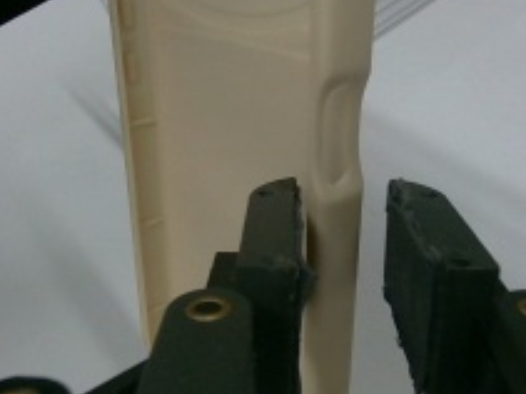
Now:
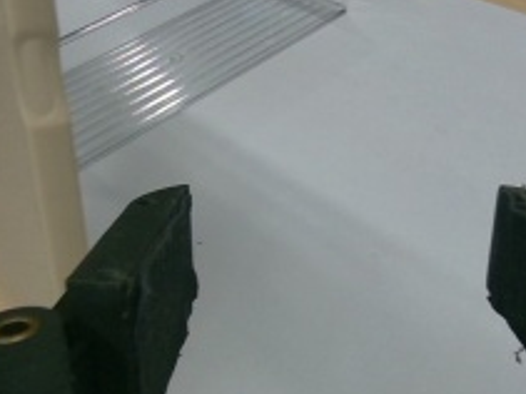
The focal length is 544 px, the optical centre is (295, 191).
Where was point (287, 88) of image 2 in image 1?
[469, 27]
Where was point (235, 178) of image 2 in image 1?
[427, 124]
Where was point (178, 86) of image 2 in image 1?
hidden
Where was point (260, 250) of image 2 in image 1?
[470, 201]
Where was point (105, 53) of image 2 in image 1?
hidden
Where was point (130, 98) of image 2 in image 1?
hidden
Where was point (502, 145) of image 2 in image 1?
out of view
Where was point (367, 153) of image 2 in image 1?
out of view
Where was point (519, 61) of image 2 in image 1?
out of view
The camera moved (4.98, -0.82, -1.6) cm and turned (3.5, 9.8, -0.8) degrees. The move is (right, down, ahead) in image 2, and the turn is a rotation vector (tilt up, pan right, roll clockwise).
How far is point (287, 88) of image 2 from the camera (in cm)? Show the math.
In image 1: (469, 27)
Lens distortion: small
Corrected for the turn = (469, 27) rotated by (-3.5, -9.8, 0.8) degrees = (371, 70)
Disparity in x = 371 − 287 = 84 px
Pixels from centre = 371 − 295 = 76 px
Depth = (focal length × move right − pixels from centre × move ahead) / disparity = (544 × 4.98 − 76 × (-1.6)) / 84 = (2709.12 − (-121.6)) / 84 = 2830.72 / 84 = 33.7 cm
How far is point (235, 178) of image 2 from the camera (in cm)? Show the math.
In image 1: (427, 124)
Lens distortion: small
Corrected for the turn = (427, 124) rotated by (-3.5, -9.8, 0.8) degrees = (332, 160)
Disparity in x = 332 − 235 = 97 px
Pixels from centre = 332 − 295 = 37 px
Depth = (focal length × move right − pixels from centre × move ahead) / disparity = (544 × 4.98 − 37 × (-1.6)) / 97 = (2709.12 − (-59.2)) / 97 = 2768.32 / 97 = 28.5 cm
